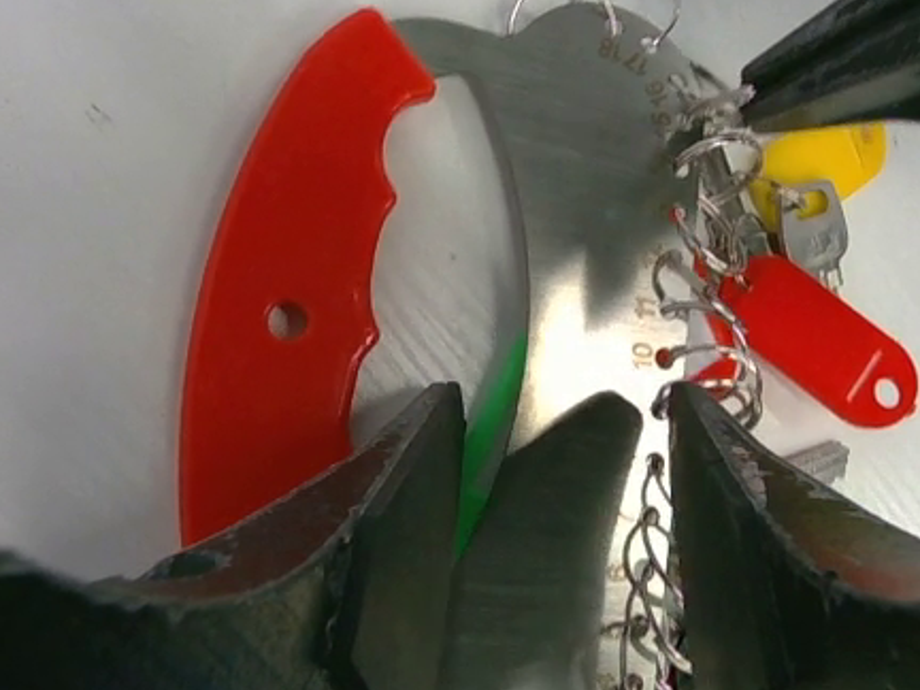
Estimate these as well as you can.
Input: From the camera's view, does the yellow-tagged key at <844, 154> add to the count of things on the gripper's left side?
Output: No
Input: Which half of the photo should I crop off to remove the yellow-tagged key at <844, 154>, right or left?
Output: Right
